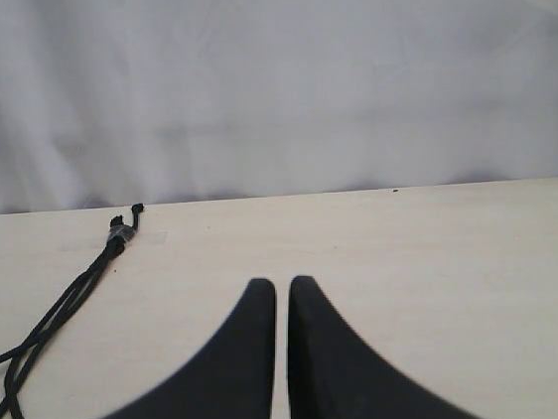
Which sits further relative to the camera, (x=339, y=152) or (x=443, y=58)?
(x=339, y=152)

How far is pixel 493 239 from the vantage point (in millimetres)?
584

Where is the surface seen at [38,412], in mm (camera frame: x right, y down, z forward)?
(-193, 163, 395)

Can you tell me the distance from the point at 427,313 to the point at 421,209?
23.3cm

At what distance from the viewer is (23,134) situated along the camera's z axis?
724 millimetres

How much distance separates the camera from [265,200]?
0.74 meters

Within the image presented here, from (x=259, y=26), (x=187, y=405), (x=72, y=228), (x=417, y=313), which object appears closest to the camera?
(x=187, y=405)

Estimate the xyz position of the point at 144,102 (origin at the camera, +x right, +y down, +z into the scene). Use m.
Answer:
(-0.194, -0.154, 0.698)

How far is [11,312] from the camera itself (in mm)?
526

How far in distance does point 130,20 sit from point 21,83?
0.19m

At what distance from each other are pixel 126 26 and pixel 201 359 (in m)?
0.66

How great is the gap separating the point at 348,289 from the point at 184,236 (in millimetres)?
249

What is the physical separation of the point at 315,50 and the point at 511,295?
38.6 cm

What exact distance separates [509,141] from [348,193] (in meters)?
0.23

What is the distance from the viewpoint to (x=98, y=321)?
49.9 centimetres

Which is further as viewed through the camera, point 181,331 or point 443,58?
point 443,58

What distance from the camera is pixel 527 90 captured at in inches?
26.48

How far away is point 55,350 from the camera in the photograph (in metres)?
0.46

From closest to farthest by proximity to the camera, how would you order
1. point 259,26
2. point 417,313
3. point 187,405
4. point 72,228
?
1. point 187,405
2. point 417,313
3. point 259,26
4. point 72,228

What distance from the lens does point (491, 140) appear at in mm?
707

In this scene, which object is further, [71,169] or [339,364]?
[71,169]

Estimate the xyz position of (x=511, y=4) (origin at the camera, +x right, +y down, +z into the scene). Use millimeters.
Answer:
(292, -258, 623)

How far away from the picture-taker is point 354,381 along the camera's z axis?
0.07 m
